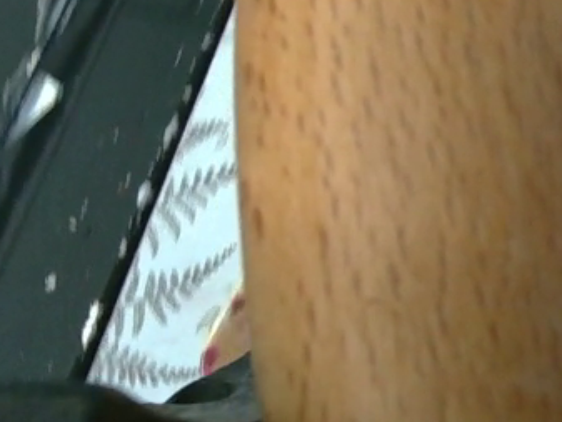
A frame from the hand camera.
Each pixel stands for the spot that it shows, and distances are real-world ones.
Distance (pixel (50, 252), pixel (9, 62))	3.1 in
sensor-to-pixel (429, 140) distance	2.5 in
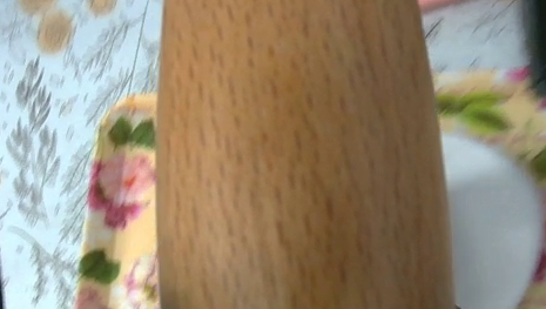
Distance (pixel (58, 295), pixel (154, 288))	2.6 in
sensor-to-pixel (539, 115) distance	9.0 in
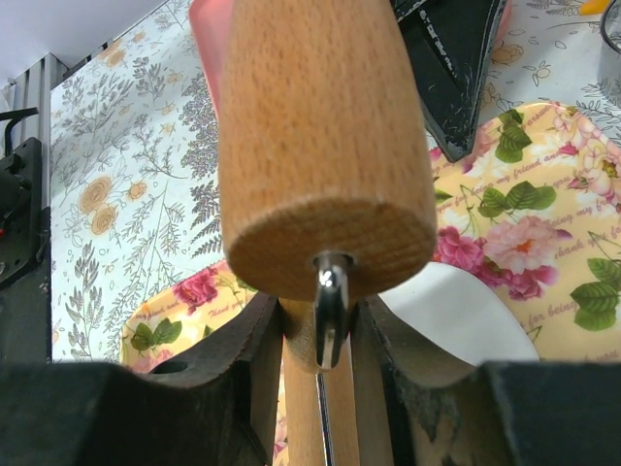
Distance (pixel (119, 227), pixel (103, 26))	17.2 in
sensor-to-pixel (511, 120) distance	9.0 in
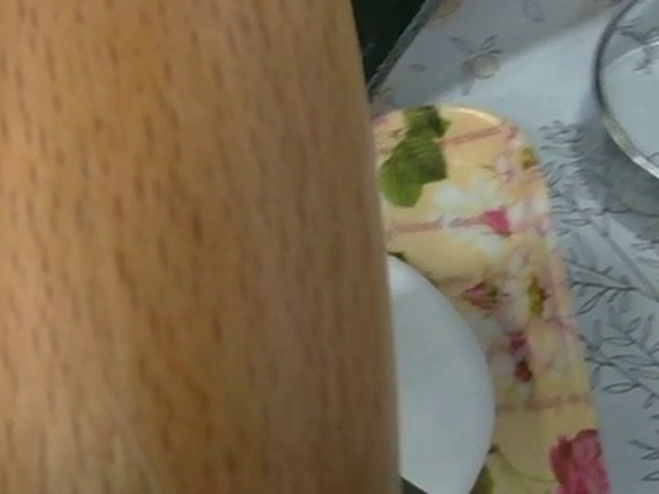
Distance (pixel (155, 169), pixel (292, 45))	0.7 in
sensor-to-pixel (485, 51) distance	10.0 in
